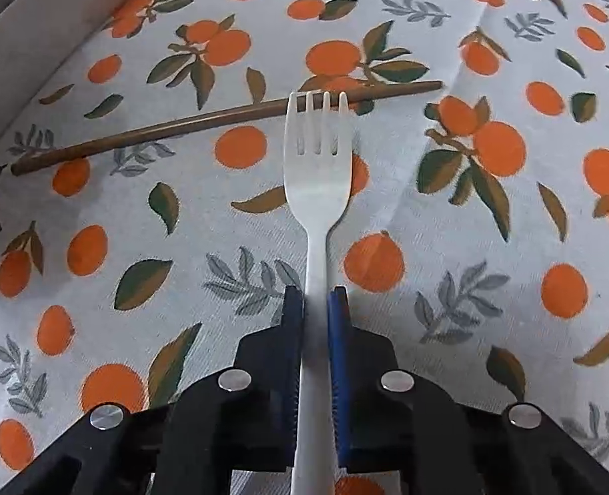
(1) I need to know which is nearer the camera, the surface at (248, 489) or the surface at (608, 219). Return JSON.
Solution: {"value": "surface at (248, 489)"}
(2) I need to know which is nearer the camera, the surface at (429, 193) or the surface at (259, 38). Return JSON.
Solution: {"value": "surface at (429, 193)"}
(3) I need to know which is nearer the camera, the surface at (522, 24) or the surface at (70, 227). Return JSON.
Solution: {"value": "surface at (70, 227)"}
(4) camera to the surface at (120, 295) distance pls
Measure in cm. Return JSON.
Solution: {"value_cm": 14.0}
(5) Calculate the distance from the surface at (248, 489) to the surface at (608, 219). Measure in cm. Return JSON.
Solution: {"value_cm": 16.9}
